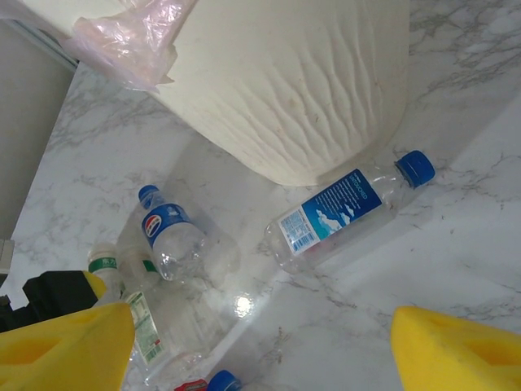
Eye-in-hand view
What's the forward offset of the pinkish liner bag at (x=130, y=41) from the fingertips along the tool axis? 0.108 meters from the fingertips.
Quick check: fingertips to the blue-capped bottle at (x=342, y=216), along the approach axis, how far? It's 0.178 meters.
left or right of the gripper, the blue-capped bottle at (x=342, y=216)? Pretty sure it's right.
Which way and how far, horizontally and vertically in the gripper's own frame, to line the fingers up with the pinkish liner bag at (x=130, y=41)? Aligning the claw with the pinkish liner bag at (x=130, y=41) in the end effector's frame takes 0.067 meters to the left and 0.077 meters up.
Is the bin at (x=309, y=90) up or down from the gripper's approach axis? For pointing at the bin at (x=309, y=90), the required vertical shift in the gripper's own frame is up.
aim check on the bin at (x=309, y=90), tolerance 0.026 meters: no
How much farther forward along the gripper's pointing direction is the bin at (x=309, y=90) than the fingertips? Around 0.156 meters forward.
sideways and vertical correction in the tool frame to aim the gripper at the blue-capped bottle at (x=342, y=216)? Shift 0.069 meters to the right and 0.059 meters down.
